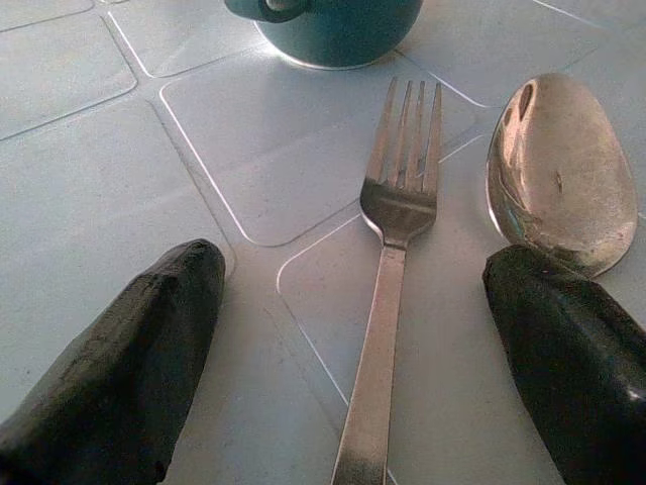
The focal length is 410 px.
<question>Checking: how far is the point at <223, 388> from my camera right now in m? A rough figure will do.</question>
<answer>0.09</answer>
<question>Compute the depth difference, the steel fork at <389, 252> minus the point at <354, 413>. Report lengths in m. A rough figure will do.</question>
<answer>0.03</answer>
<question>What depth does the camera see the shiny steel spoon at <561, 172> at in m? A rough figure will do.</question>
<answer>0.11</answer>
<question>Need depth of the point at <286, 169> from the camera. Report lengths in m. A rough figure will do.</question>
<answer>0.13</answer>
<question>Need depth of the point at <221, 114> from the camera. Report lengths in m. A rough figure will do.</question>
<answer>0.15</answer>
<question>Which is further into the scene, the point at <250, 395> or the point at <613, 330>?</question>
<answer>point at <250, 395></answer>
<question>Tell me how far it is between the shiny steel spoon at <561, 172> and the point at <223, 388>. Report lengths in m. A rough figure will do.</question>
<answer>0.10</answer>
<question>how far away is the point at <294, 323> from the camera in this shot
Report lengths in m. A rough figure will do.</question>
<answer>0.10</answer>
